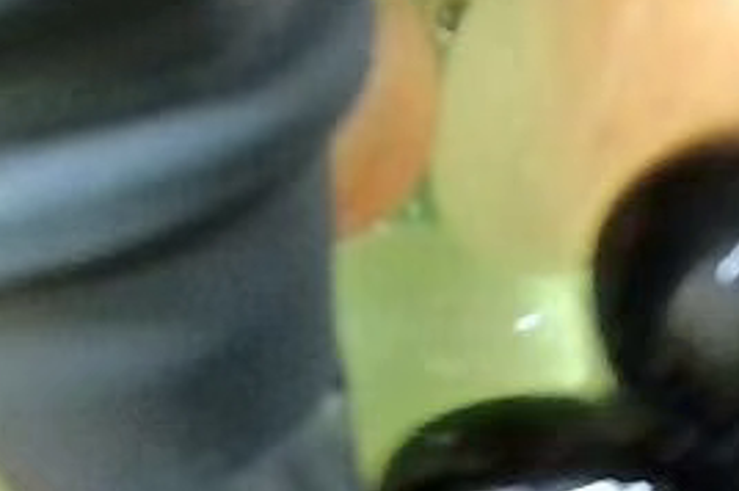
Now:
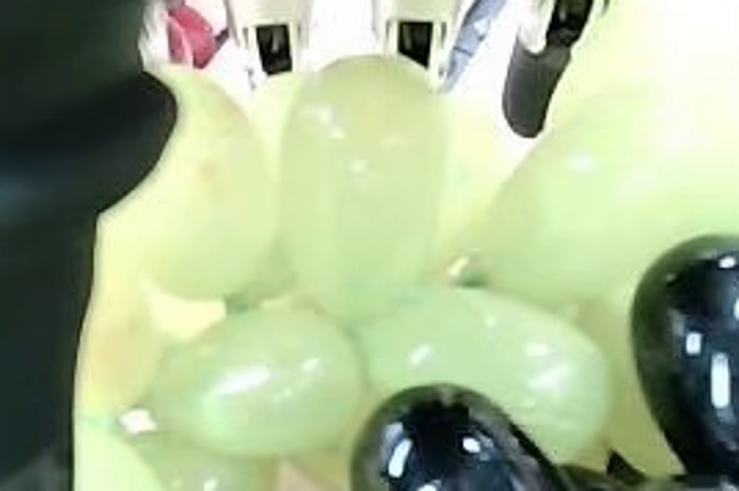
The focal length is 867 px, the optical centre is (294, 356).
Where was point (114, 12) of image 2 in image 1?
on the gripper
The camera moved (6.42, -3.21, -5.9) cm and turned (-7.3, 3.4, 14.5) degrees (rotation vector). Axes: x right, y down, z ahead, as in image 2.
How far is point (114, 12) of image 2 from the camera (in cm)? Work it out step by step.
Same point in image 1: it moves with the camera, so can't triangulate
Depth ~ 5.3 cm
